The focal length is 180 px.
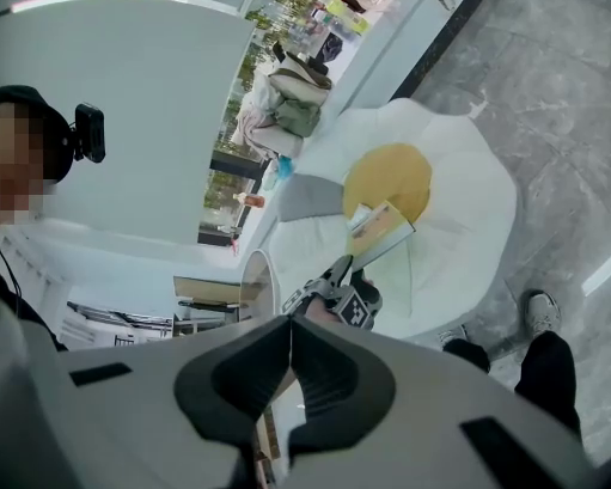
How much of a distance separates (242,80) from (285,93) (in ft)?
2.217

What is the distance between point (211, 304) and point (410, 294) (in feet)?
8.767

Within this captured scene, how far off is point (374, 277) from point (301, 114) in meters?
0.675

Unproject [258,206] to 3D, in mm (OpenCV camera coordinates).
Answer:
(-316, -259, 1176)

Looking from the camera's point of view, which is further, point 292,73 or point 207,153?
point 207,153

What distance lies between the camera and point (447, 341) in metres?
0.491

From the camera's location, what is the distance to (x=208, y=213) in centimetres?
170.9

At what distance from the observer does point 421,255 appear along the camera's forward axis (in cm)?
41.5

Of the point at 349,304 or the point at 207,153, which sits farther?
the point at 207,153

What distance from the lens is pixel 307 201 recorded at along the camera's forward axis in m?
0.813

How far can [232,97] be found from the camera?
3.228ft

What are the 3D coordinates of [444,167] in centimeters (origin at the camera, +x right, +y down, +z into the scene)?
(38.6, -20.2, 40.7)

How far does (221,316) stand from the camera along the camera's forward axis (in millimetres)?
2492

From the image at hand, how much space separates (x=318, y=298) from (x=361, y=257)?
148 mm

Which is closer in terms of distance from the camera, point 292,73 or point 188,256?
point 292,73

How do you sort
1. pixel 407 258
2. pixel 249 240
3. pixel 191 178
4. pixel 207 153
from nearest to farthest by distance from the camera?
pixel 407 258 < pixel 207 153 < pixel 191 178 < pixel 249 240

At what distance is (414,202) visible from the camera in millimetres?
487

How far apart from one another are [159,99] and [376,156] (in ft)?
3.516

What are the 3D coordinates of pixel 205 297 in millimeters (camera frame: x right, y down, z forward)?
(-1321, 721, 2166)

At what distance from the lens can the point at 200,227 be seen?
5.417 ft

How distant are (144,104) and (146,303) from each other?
278.9 cm

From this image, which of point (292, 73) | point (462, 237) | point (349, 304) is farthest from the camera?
point (292, 73)

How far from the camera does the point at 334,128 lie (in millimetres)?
695
